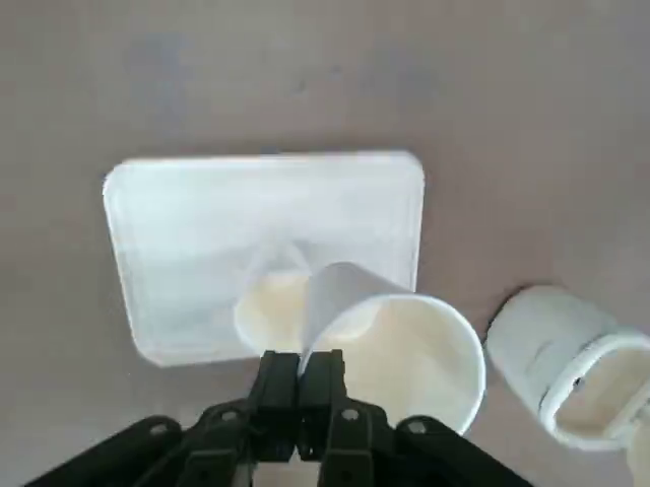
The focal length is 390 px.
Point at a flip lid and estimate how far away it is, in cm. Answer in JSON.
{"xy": [569, 365], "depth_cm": 36.7}
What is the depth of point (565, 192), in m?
0.440
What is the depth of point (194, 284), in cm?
40.4
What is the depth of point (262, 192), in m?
0.382
